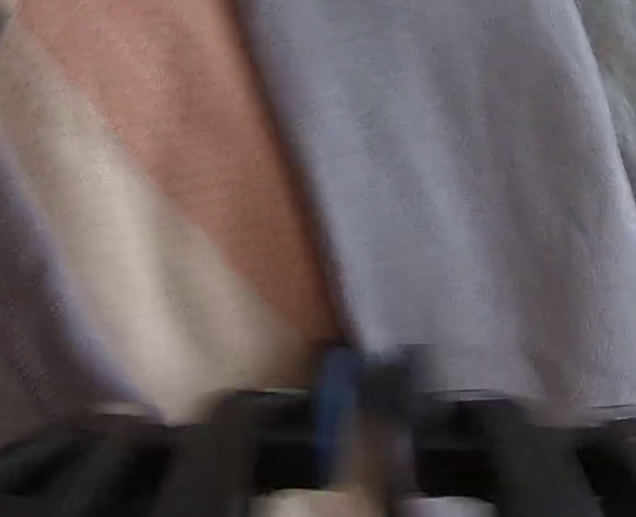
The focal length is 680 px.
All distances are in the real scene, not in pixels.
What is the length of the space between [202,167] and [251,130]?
0.014 metres

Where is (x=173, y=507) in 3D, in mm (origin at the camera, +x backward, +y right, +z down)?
(-70, -16, 27)

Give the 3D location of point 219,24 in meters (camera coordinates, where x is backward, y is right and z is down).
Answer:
(-0.166, -0.025, -0.058)

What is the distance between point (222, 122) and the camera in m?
0.159

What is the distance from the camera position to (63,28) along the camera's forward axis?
15.3cm

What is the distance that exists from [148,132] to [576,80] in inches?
4.76

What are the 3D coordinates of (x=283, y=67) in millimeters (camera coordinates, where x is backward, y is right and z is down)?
(-159, -8, -45)

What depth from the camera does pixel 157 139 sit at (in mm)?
160

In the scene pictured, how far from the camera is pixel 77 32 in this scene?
0.507ft

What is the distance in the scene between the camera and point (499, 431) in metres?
0.087

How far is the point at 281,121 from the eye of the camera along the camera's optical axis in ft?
0.516

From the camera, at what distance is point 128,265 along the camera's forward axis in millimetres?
151

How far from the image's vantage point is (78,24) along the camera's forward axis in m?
0.155

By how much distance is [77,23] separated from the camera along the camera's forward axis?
6.10 inches
